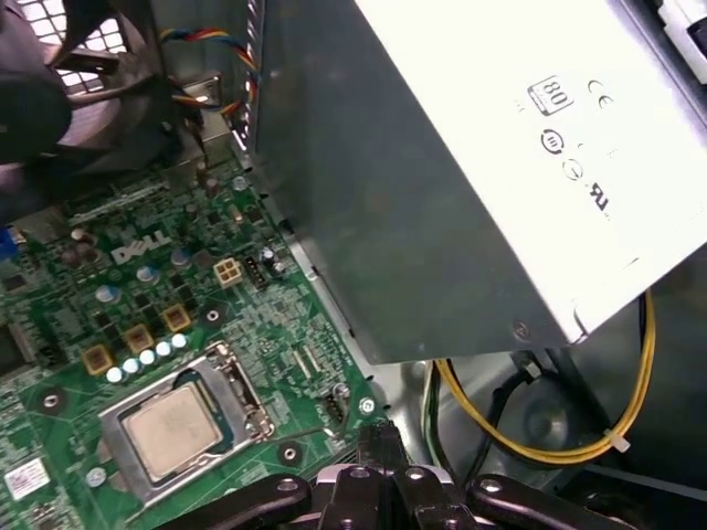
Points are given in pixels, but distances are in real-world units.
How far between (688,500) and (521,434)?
79 mm

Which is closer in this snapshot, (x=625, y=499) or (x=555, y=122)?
(x=555, y=122)

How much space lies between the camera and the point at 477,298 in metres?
0.116

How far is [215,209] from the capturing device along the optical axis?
225 mm

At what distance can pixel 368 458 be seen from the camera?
12.8 cm

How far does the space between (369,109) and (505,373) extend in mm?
190

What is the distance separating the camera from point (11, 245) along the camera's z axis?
19.4 cm

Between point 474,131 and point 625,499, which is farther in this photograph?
point 625,499

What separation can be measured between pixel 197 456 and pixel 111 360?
57 millimetres

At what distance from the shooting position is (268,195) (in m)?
0.242

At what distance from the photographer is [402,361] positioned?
18.9 centimetres

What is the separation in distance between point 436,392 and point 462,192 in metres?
0.141

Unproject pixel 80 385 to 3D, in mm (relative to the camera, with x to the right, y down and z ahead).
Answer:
(-121, 51, 190)

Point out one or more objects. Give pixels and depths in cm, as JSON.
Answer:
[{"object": "green motherboard", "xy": [264, 353], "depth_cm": 21.3}, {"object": "small flat silvery-grey square cpu", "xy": [171, 431], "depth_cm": 19.0}]

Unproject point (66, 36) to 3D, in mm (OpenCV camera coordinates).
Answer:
(-74, -60, 111)

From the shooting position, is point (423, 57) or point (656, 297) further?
point (656, 297)

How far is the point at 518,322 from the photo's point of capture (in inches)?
4.13

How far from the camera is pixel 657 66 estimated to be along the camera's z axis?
0.392ft
